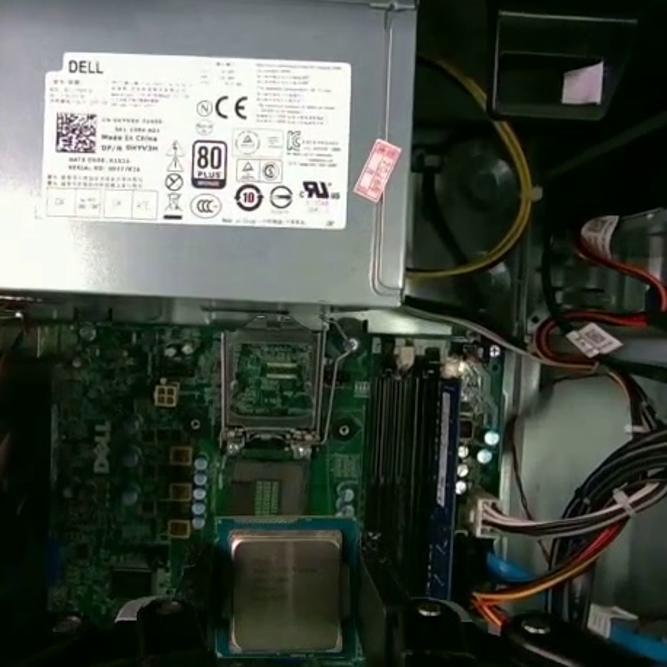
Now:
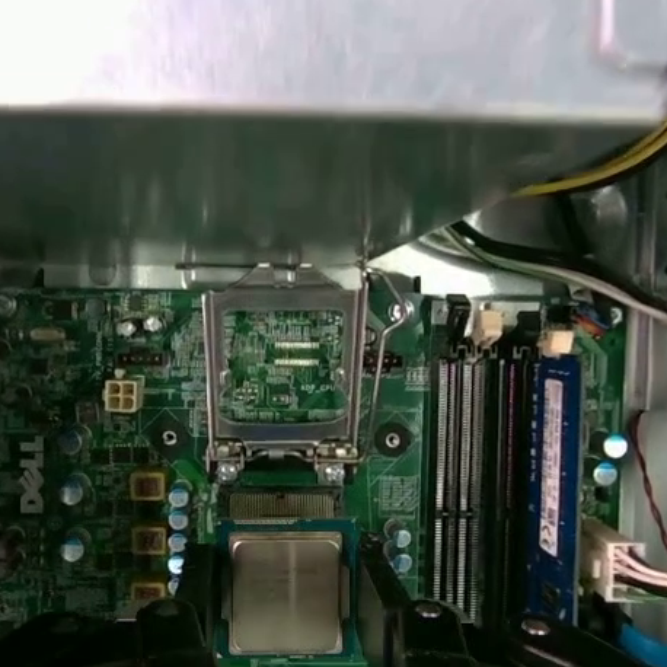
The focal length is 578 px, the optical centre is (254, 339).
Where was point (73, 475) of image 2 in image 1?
[130, 447]
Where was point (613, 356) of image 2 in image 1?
[495, 377]
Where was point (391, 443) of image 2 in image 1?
[343, 432]
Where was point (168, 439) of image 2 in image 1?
[194, 425]
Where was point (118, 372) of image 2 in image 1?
[163, 379]
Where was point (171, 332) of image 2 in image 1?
[198, 354]
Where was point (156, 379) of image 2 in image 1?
[187, 385]
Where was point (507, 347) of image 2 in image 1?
[420, 370]
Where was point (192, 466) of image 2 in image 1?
[210, 444]
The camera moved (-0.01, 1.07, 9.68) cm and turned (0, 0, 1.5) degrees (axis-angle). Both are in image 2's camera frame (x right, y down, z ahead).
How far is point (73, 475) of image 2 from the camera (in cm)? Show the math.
In image 1: (130, 447)
Lens distortion: small
With the camera's turn undone = (130, 447) rotated by (0, 0, -1.5) degrees = (133, 450)
Disparity in x = 133 - 73 = 60 px
Pixels from centre = 133 - 254 = -121 px
Depth = (focal length * move right - pixels from centre * move ahead) / disparity = (578 * (-0.01) - (-121) * 9.68) / 60 = (-5.78 - (-1171.28)) / 60 = 1165.5 / 60 = 19.4 cm
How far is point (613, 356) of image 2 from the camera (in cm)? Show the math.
In image 1: (495, 377)
Lens distortion: small
With the camera's turn undone = (495, 377) rotated by (0, 0, -1.5) degrees = (496, 371)
Disparity in x = 496 - 613 = -117 px
Pixels from centre = 496 - 254 = 242 px
Depth = (focal length * move right - pixels from centre * move ahead) / disparity = (578 * (-0.01) - 242 * 9.68) / (-117) = (-5.78 - 2342.56) / (-117) = -2348.34 / (-117) = 20.1 cm
